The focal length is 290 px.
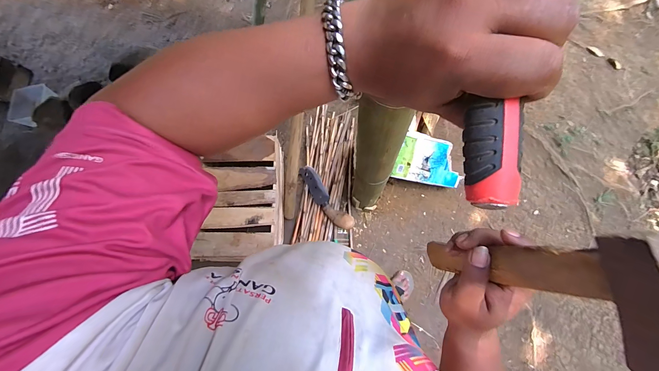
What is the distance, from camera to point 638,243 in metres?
0.156

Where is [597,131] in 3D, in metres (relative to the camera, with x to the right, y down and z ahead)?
(1.493, -0.298, 1.588)

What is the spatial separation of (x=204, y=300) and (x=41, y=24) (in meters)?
2.615

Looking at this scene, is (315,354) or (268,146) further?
(268,146)

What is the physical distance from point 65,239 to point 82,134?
0.080m

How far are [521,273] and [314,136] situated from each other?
4.296 ft

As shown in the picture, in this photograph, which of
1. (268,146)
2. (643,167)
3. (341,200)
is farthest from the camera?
(643,167)

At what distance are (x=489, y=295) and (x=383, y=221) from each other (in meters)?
1.136

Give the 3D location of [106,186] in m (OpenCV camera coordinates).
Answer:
(-0.145, 0.000, 0.185)

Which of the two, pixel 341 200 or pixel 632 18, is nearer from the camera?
pixel 341 200

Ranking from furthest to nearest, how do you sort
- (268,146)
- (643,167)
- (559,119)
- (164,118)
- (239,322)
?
(643,167) > (559,119) > (268,146) > (164,118) > (239,322)

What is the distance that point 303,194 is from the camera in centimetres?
142.7

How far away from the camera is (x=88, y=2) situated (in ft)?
6.070

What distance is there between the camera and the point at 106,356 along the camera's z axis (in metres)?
0.140

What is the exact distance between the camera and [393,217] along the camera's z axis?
1.421m

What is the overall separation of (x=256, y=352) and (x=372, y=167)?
2.177 feet

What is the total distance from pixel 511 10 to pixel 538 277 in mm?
199

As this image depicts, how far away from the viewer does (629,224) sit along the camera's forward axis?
146.8 centimetres

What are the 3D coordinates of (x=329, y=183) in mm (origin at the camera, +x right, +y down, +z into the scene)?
(1, -8, 1403)

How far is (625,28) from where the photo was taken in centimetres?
180.9

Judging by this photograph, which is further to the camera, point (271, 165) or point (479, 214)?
point (479, 214)

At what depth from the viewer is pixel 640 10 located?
1818 millimetres

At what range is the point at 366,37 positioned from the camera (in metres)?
0.176
